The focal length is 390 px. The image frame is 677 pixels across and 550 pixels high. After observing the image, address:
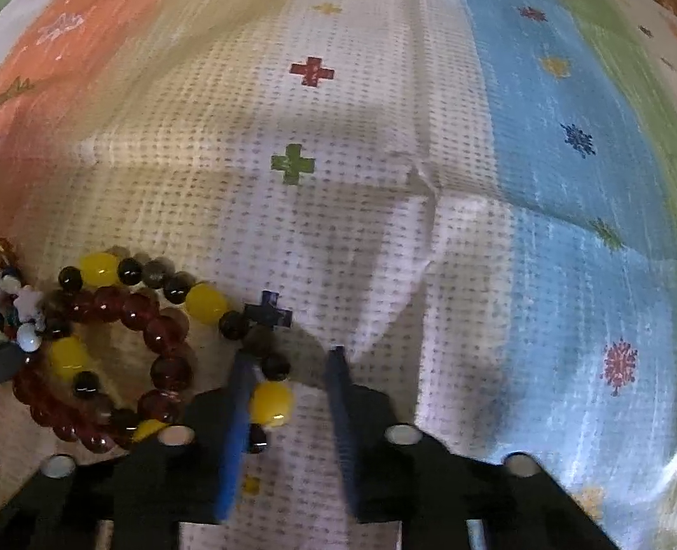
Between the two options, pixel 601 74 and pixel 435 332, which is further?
pixel 601 74

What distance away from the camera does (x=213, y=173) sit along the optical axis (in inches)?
5.56

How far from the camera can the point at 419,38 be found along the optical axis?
180mm

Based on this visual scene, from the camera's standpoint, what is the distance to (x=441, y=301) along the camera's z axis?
129mm

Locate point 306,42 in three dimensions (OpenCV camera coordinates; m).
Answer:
(-0.014, -0.117, 0.171)

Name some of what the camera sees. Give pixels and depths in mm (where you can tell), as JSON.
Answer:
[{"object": "yellow-and-dark bracelet", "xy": [271, 400]}, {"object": "striped cloth", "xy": [519, 107], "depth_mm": 169}]

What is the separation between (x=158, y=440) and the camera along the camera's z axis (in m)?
0.071

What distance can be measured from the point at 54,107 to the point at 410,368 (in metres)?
0.212

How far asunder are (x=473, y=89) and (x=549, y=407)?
0.145 metres

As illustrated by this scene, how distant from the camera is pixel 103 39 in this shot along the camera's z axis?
174mm

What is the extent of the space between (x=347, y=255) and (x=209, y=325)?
5.1 cm

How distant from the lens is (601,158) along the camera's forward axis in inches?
6.52

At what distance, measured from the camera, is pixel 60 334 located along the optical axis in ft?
0.381

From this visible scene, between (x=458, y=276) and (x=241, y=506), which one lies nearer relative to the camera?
(x=241, y=506)

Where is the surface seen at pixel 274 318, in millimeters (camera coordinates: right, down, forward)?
(-21, 14, 124)

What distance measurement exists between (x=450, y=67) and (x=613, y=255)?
0.391ft

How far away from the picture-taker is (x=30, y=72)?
164 mm
